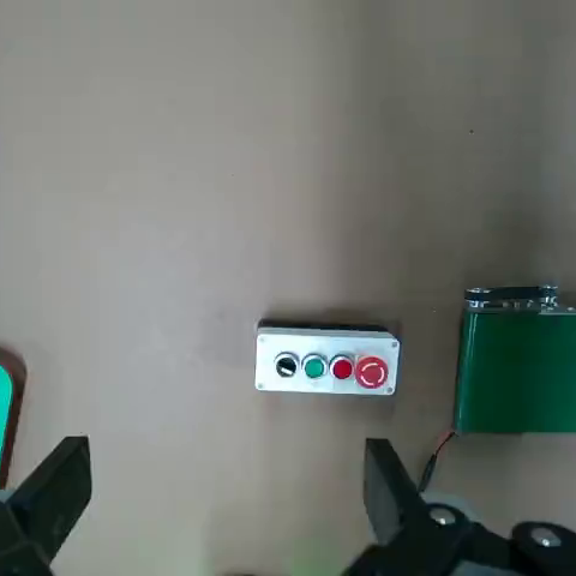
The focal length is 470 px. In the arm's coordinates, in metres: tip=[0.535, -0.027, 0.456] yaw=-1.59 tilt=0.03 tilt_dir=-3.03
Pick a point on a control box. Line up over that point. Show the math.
Control box: at (327, 360)
Where the gripper would land: (253, 278)
Gap right in the image ~ 0.089 m
Gap up in the image ~ -0.090 m
Image right, in the arm's axes = (cos(yaw), sin(yaw)) = (cos(-1.59), sin(-1.59)) = (-0.019, -1.000)
Image up, in the arm's axes = (-sin(yaw), cos(yaw)) = (1.000, -0.019)
Move = gap right * image right + gap up * image up = 0.089 * (-0.019, -1.000) + (-0.090) * (1.000, -0.019) = (-0.092, -0.087) m
New position = tip + move = (0.535, -0.027) + (-0.092, -0.087) = (0.443, -0.114) m
Length of the move = sqrt((-0.092)**2 + (-0.087)**2) = 0.127 m
Lined up before moving (within 0.02 m)? 0.127 >= 0.02, so no
